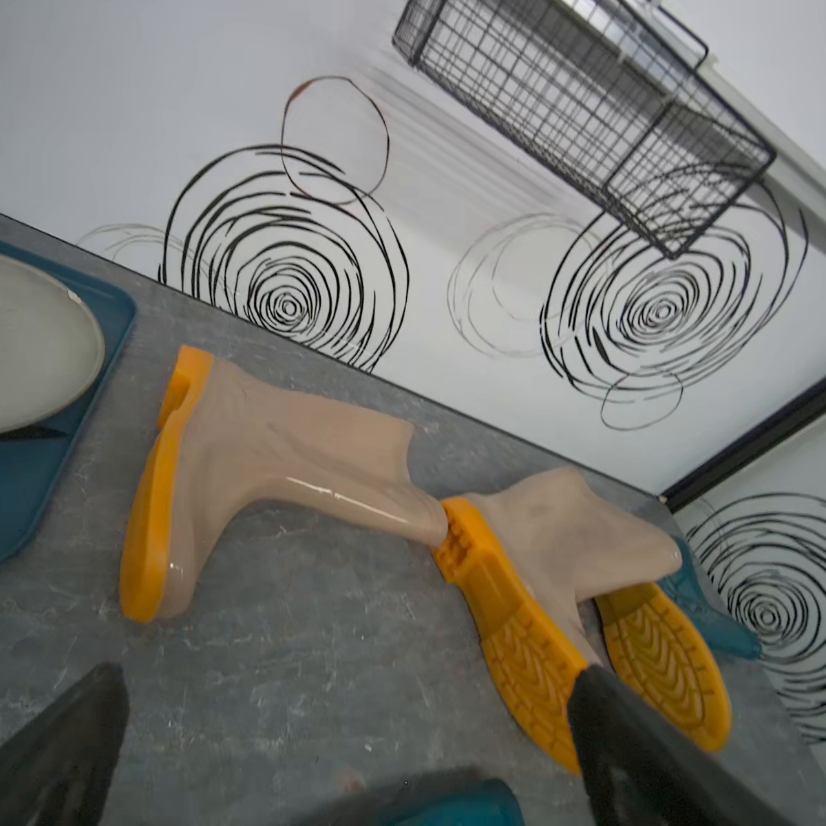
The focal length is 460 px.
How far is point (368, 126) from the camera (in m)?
0.495
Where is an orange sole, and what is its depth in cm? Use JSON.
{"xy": [145, 555], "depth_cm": 26.6}
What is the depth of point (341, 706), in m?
0.334
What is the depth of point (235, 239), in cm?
56.5
